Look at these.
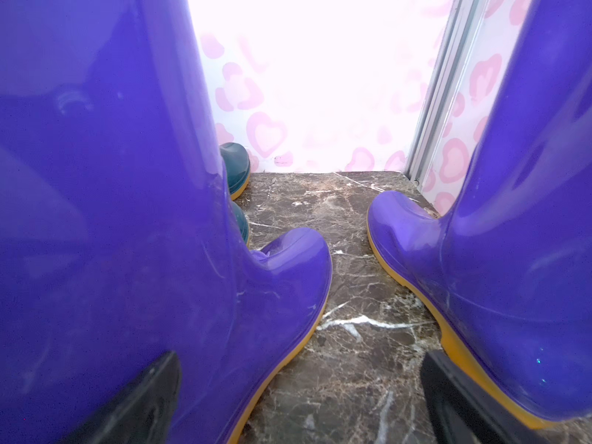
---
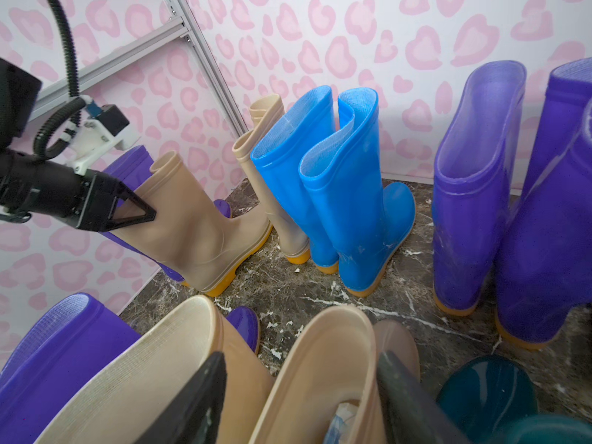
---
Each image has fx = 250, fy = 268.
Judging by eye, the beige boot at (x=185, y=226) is 0.435 meters from the camera.
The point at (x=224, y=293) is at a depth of 0.540 meters.
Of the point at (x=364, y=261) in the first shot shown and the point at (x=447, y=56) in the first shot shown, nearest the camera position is the point at (x=364, y=261) in the first shot shown.
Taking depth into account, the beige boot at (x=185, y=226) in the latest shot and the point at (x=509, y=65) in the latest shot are 0.470 meters apart.
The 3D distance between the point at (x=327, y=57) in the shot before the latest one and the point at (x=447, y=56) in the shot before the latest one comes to 0.188 meters.
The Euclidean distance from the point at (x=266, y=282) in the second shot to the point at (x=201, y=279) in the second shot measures 0.131 meters.
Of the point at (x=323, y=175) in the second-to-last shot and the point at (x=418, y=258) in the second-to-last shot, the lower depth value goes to the point at (x=418, y=258) in the second-to-last shot.
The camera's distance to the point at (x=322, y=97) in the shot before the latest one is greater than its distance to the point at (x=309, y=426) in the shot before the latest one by 0.259 meters.
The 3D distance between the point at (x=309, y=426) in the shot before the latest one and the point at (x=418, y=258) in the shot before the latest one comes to 0.154 meters.
